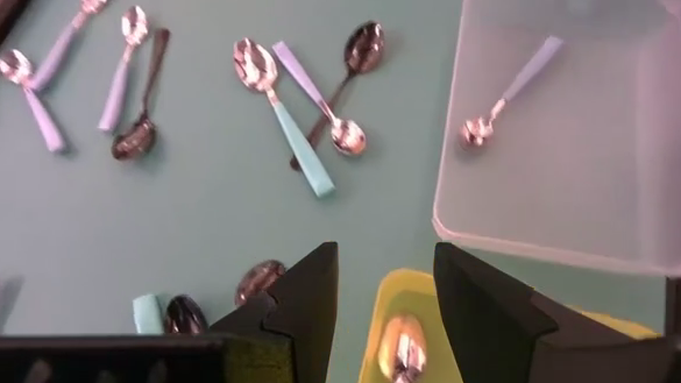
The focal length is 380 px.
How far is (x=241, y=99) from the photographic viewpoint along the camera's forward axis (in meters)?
0.40

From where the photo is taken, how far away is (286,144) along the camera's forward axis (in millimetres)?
374

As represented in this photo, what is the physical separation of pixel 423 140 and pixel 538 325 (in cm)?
31.2

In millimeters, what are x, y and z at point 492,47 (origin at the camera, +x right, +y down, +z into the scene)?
(157, -148, 381)

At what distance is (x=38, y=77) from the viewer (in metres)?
0.42

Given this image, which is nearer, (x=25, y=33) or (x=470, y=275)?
(x=470, y=275)

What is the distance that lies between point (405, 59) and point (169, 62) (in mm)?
259

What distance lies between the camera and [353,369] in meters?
0.30

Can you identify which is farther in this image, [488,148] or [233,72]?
[233,72]

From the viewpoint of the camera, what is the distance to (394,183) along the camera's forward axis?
35.0cm

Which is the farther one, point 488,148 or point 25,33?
point 25,33

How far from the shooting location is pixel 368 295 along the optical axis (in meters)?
0.32

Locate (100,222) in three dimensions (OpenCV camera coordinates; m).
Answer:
(-0.232, 0.031, 0.370)

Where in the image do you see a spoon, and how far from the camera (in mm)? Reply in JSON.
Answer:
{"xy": [402, 349], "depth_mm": 293}

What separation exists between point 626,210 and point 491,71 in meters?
0.18

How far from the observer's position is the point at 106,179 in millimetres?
385

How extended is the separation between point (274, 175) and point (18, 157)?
10.93 inches

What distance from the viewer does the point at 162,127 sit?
1.299ft
